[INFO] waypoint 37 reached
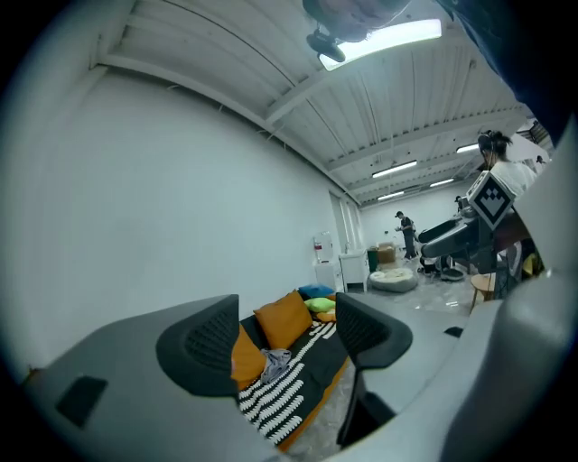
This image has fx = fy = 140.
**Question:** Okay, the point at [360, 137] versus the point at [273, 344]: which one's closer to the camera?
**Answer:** The point at [273, 344]

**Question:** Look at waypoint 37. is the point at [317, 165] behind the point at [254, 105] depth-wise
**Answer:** Yes

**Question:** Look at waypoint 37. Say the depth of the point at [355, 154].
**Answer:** 2.82 m

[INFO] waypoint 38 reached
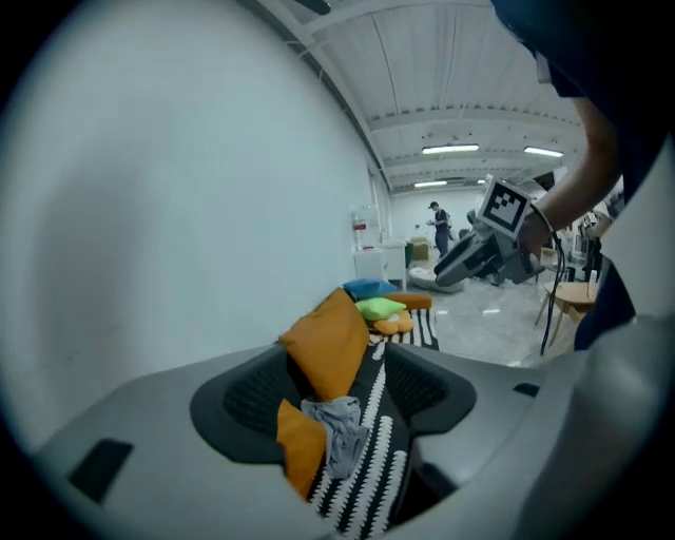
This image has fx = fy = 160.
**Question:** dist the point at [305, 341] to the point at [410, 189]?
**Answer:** 6.58 m

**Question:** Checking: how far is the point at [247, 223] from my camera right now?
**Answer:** 0.55 m

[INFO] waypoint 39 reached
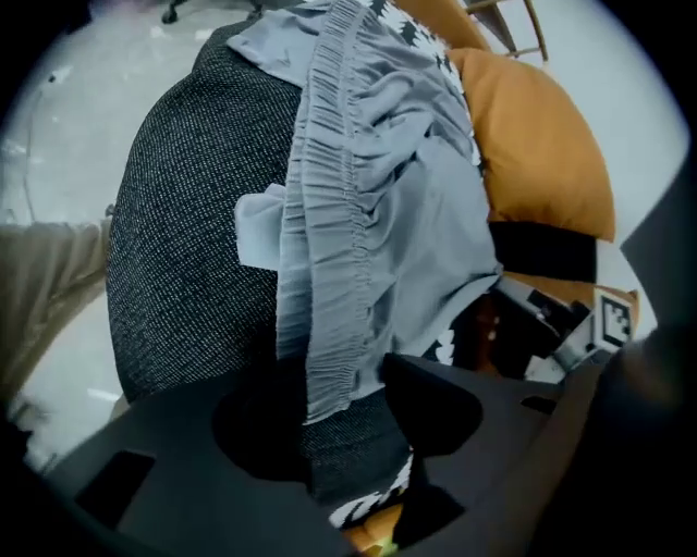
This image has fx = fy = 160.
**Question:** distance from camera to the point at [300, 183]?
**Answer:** 0.08 m

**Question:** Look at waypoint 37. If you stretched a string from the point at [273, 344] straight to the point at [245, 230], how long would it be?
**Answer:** 1.00 m

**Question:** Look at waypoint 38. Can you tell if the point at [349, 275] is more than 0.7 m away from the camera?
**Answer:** Yes

